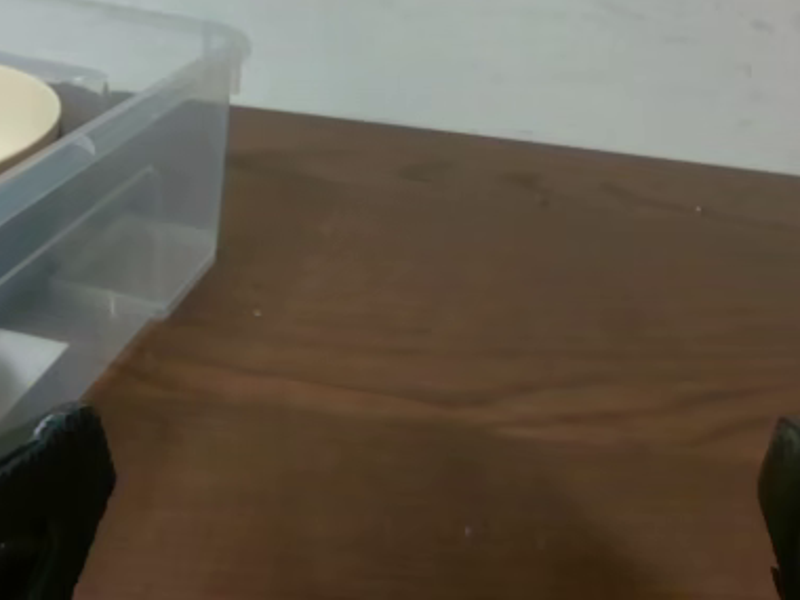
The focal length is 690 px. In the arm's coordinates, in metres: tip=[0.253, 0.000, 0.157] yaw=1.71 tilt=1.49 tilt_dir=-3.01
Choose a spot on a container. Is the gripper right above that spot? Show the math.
Container: at (22, 283)
Where the gripper would land: below the picture
Error right in the picture ≈ -0.138 m
Error up in the picture ≈ 0.131 m
Picture right, in the arm's axes = (cos(yaw), sin(yaw)) = (cos(1.71), sin(1.71)) = (-0.139, 0.990)
Picture up, in the arm's axes = (-sin(yaw), cos(yaw)) = (-0.990, -0.139)
Move = error right * picture right + error up * picture up = -0.138 * (-0.139, 0.990) + 0.131 * (-0.990, -0.139) = (-0.111, -0.155) m
Goal = tip + move = (0.253, 0.000) + (-0.111, -0.155) = (0.142, -0.155) m
Distance to move = sqrt((-0.111)^2 + (-0.155)^2) = 0.191 m
Lined up (within 0.02 m)? 0.191 >= 0.02, so no
